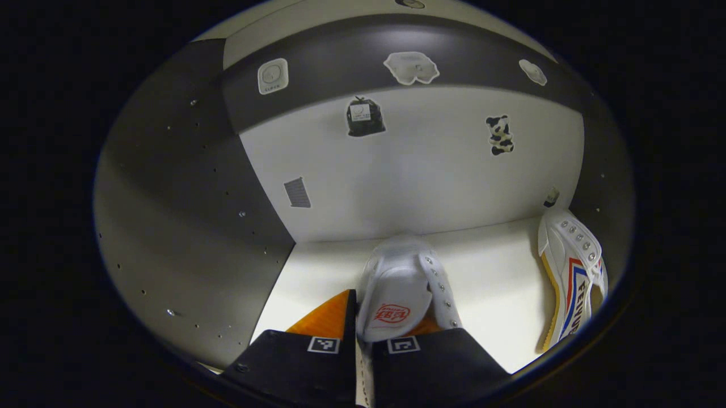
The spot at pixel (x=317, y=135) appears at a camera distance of 0.162 m.
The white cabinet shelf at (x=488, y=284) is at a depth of 0.160 m.
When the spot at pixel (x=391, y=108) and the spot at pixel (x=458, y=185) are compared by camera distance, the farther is the spot at pixel (x=458, y=185).
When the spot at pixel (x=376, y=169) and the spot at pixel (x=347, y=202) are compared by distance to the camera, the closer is the spot at pixel (x=376, y=169).
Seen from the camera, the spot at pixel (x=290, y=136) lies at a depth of 0.163 m.
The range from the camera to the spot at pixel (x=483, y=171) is 0.169 m.
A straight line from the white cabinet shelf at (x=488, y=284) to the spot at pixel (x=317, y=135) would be 0.269 m long.
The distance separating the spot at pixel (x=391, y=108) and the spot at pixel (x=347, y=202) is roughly 0.127 m.
